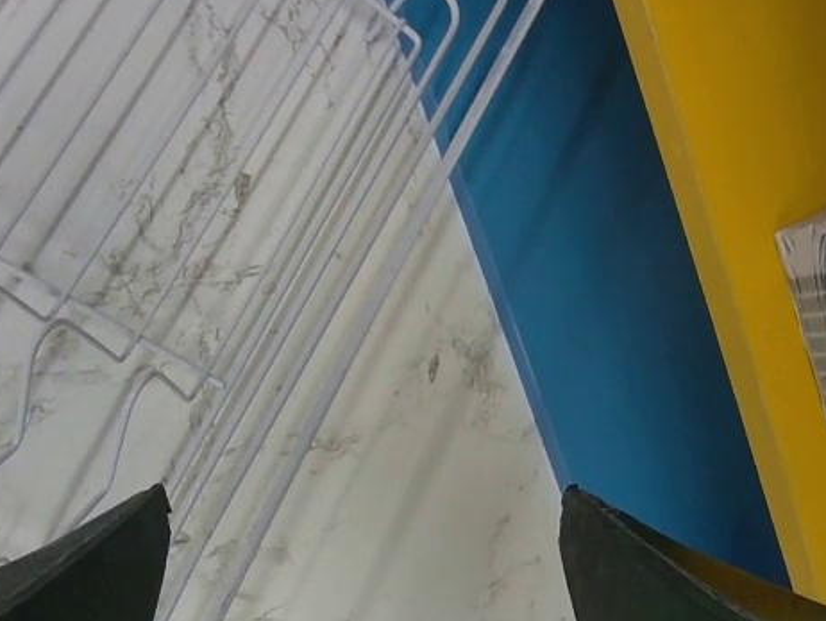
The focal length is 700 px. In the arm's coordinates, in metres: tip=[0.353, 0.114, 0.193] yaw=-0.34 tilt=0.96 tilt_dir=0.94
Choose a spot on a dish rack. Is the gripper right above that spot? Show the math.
Dish rack: pixel (106, 206)
Where the gripper would land: (209, 471)
Gap right in the image ≈ -0.045 m
Gap up in the image ≈ 0.115 m
Image right, in the arm's axes = (cos(yaw), sin(yaw)) = (cos(-0.34), sin(-0.34)) = (0.943, -0.333)
Image up, in the arm's axes = (-sin(yaw), cos(yaw)) = (0.333, 0.943)
Move = gap right · image right + gap up · image up = -0.045 · (0.943, -0.333) + 0.115 · (0.333, 0.943) = (-0.004, 0.123) m
New position = tip + move = (0.353, 0.114) + (-0.004, 0.123) = (0.349, 0.237) m
Distance to move = √((-0.004)² + 0.123²) = 0.123 m
Lined up (within 0.02 m)? 0.123 ≥ 0.02, so no
